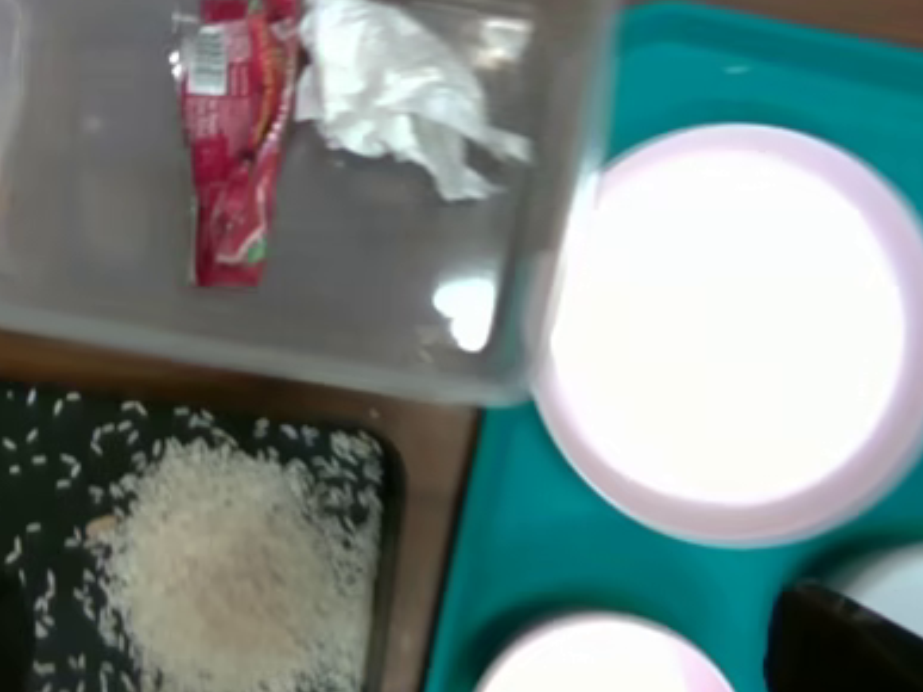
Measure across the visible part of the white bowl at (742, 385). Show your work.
Real size ≈ 18.8 cm
Opposite edges: (705, 543), (801, 134)
Size in the image = √((801 − 705)² + (543 − 134)²) = 420 px
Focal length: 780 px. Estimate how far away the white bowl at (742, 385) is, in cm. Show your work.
Depth = focal length × real size ÷ size in the image = 780 × 18.8 ÷ 420 = 34.9 cm
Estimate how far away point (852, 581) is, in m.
0.342
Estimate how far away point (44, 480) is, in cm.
37.5
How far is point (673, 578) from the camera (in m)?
0.367
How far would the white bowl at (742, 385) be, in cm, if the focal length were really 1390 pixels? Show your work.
Depth = focal length × real size ÷ size in the image = 1390 × 18.8 ÷ 420 = 62.2 cm
